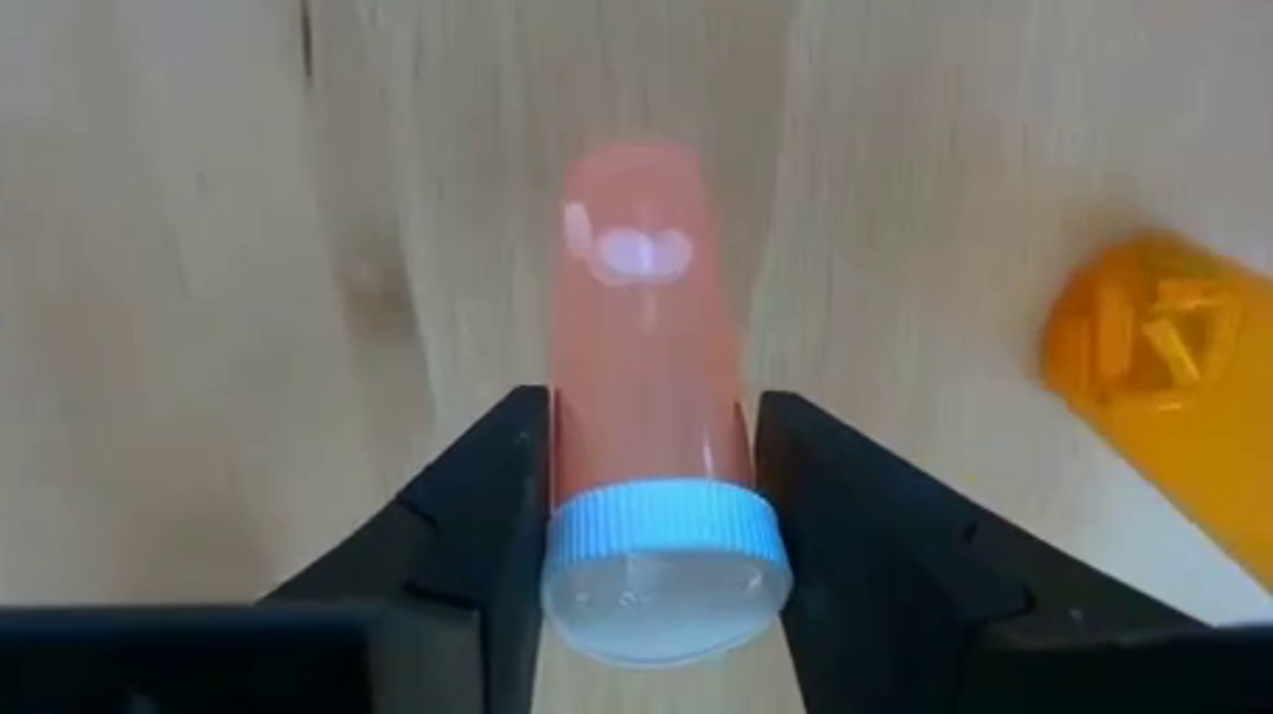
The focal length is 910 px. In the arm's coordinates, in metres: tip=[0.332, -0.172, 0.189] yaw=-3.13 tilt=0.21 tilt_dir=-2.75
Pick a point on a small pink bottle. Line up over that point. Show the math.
Small pink bottle: at (647, 383)
Spot straight below the gripper: (657, 421)
Gap right in the picture ≈ -0.004 m
Gap up in the picture ≈ 0.010 m
Picture right, in the arm's axes = (cos(yaw), sin(yaw)) = (cos(-3.13), sin(-3.13)) = (-1.000, -0.012)
Picture up, in the arm's axes = (-sin(yaw), cos(yaw)) = (0.012, -1.000)
Move = gap right * picture right + gap up * picture up = -0.004 * (-1.000, -0.012) + 0.010 * (0.012, -1.000) = (0.004, -0.010) m
Target = tip + move = (0.332, -0.172) + (0.004, -0.010) = (0.336, -0.182) m
Length of the move = sqrt(0.004^2 + (-0.010)^2) = 0.011 m
Lined up already (within 0.02 m)? 0.011 < 0.02, so yes
